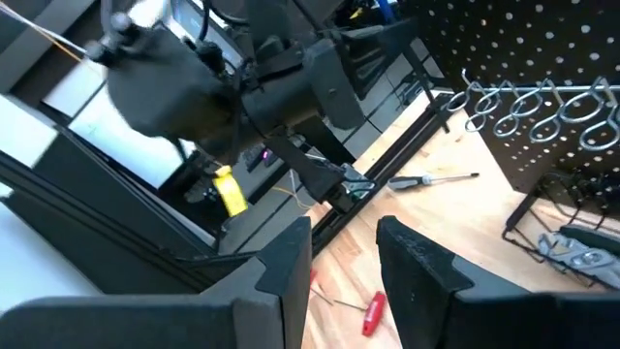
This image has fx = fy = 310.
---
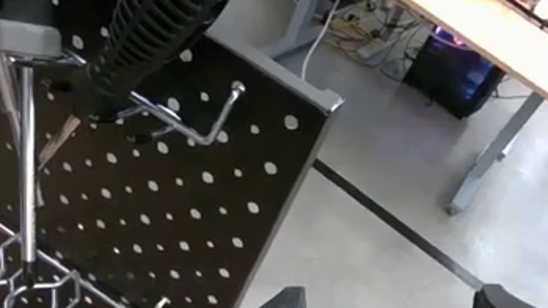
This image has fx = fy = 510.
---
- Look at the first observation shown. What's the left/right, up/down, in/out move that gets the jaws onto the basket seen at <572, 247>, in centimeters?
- 29.7 centimetres to the right, 15.5 centimetres down and 22.3 centimetres forward
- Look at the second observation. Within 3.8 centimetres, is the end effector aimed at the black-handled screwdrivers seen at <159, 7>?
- no
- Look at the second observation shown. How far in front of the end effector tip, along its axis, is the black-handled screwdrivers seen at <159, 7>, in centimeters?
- 7.7 centimetres
